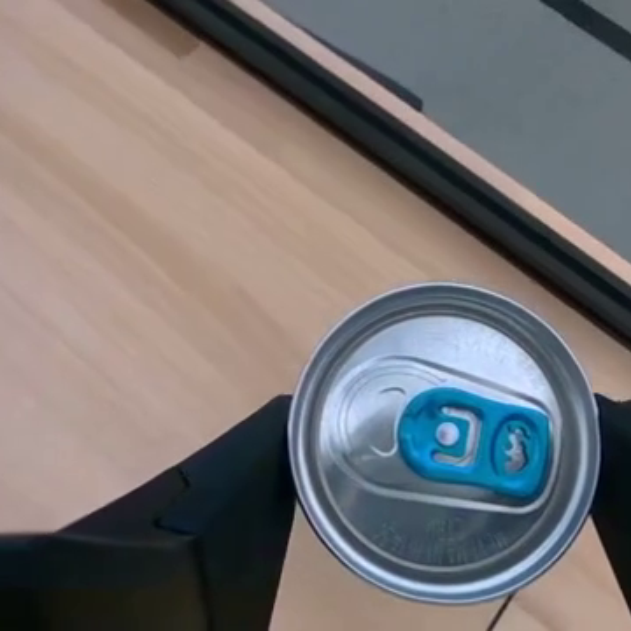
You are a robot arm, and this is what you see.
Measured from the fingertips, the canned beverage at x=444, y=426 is 0.016 metres away.
